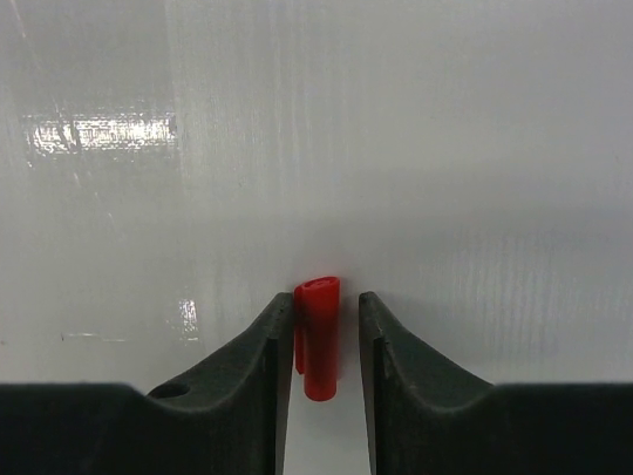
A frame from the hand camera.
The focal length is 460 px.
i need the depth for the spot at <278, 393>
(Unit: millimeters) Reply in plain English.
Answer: 101 millimeters or so.
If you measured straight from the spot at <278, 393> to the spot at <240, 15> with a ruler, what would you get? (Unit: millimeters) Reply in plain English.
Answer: Straight line: 101 millimeters.
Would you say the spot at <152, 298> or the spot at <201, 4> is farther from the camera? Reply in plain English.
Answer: It's the spot at <152, 298>.
